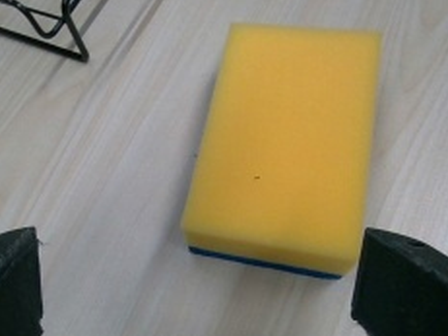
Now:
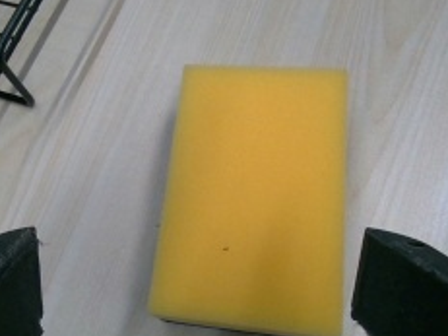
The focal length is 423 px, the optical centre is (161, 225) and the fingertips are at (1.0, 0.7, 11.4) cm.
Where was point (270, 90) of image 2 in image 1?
[308, 46]
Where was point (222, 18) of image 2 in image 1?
out of view
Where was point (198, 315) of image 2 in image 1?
[227, 232]
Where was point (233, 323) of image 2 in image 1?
[259, 242]
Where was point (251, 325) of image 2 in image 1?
[275, 245]
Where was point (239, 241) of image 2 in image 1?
[269, 173]
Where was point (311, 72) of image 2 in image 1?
[347, 33]
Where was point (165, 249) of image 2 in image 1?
[201, 175]
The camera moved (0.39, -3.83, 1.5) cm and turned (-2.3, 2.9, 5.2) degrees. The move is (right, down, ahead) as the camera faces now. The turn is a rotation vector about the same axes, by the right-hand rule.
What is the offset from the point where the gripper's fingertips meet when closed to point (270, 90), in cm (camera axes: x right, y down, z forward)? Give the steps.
Same point in image 1: (308, 46)
Lens distortion: small
Without the rotation = (308, 46) rotated by (2.3, -2.9, -5.2) degrees = (269, 17)
Parallax in y = 17 - 90 = -73 px
Pixels from centre = 17 - 225 = -208 px
Depth = (focal length · move down - pixels from centre · move ahead) / parallax = (423 · (-3.83) - (-208) · 1.5) / (-73) = (-1620.09 - (-312)) / (-73) = -1308.09 / (-73) = 17.9 cm
Right of the camera = (x - centre x) · depth / focal length = (270 - 161) · 17.9 / 423 = 4.6 cm
Down from the camera = (y - centre y) · depth / focal length = (90 - 225) · 17.9 / 423 = -5.7 cm
Offset = (right, down, depth) - fingertips = (4.6, -5.7, 17.9) - (1.0, 0.7, 11.4) = (3.6, -6.4, 6.5) cm
Between the fingers? no
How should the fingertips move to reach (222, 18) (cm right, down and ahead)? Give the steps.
Same point in image 1: out of view, so can't triangulate
Depth by eye ≈ 23.2 cm
Right of the camera ≈ 3.4 cm
Down from the camera ≈ -11.5 cm
Offset = (right, down, depth) - fingertips = (3.4, -11.5, 23.2) - (1.0, 0.7, 11.4) = (2.4, -12.2, 11.8) cm
Between the fingers? no
